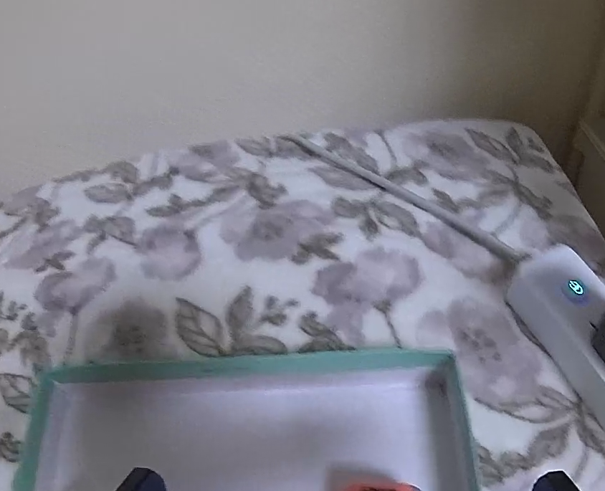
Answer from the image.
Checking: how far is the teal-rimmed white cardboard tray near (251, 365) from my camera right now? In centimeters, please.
About 21.7 centimeters
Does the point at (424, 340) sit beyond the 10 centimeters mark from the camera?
Yes
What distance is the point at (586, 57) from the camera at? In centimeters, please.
About 37.2 centimeters
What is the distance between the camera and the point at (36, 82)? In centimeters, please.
About 36.4 centimeters
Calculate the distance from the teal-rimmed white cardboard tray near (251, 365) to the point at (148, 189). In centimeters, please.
About 21.9 centimeters
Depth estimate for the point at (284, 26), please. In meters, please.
About 0.363 meters
